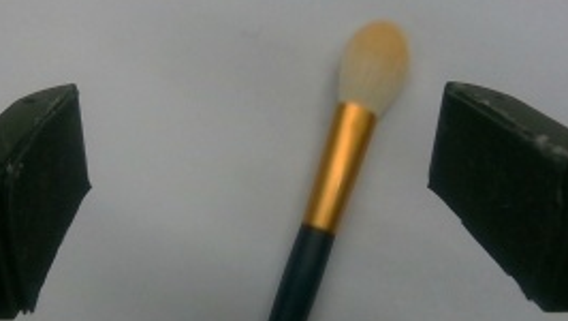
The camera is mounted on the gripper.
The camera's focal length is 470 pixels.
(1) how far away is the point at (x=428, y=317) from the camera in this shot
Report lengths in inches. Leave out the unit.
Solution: 6.5
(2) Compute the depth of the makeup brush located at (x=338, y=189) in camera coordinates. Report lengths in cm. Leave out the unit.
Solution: 16.3
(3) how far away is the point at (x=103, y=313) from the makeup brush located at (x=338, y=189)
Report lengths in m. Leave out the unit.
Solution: 0.096
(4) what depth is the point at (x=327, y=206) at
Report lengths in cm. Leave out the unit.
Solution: 16.3
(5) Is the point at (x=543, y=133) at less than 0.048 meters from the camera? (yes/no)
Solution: No
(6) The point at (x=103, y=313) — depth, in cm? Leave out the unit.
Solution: 16.7
